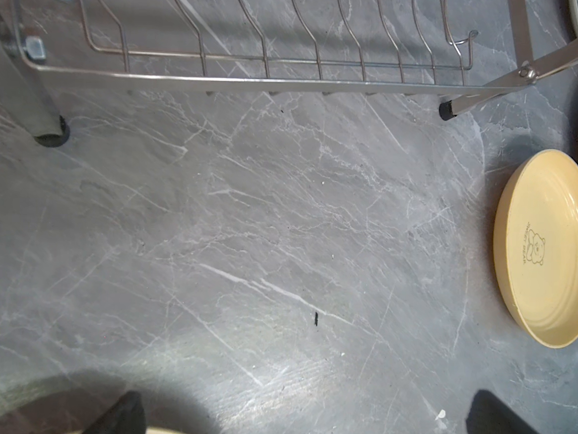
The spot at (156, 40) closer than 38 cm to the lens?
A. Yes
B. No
A.
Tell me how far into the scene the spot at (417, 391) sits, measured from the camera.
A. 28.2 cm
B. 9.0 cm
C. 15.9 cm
A.
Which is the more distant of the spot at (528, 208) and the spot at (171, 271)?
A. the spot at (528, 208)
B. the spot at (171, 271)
A.
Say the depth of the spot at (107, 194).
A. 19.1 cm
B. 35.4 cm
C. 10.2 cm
A.
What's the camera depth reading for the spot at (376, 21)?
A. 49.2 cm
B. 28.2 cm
B.
